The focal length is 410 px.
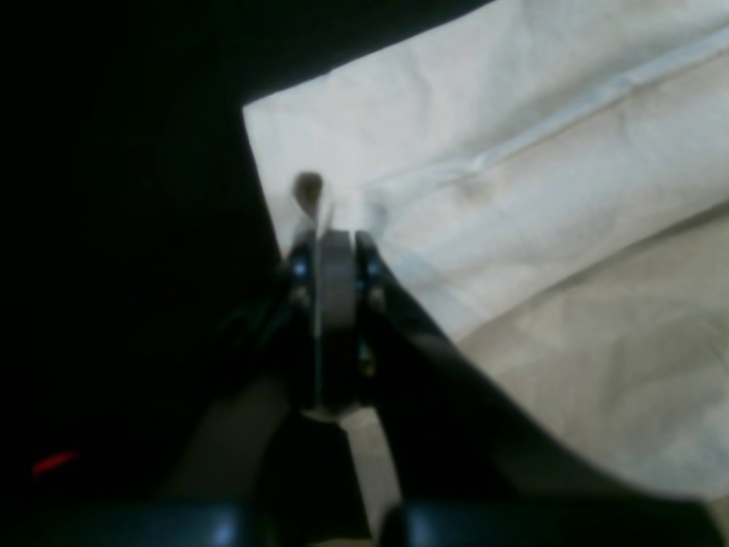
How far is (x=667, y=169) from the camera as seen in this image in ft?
0.50

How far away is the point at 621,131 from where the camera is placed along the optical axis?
0.15 meters

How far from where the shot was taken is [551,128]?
157 millimetres

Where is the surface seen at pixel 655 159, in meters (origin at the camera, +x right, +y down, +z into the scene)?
(0.102, -0.040, 0.153)

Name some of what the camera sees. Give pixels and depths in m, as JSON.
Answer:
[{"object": "T-shirt", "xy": [559, 227], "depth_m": 0.156}]

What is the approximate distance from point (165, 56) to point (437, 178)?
4.97 inches

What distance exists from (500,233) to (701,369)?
0.301 ft

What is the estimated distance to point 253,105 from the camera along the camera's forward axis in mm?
169

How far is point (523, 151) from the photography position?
6.26 inches

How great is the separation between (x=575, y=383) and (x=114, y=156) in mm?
219

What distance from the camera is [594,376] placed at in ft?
0.56

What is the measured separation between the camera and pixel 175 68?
170 millimetres

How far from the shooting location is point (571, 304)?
17.0 cm

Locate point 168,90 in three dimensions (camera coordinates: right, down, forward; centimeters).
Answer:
(-8.5, -7.9, 17.2)

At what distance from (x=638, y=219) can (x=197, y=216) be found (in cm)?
17.3
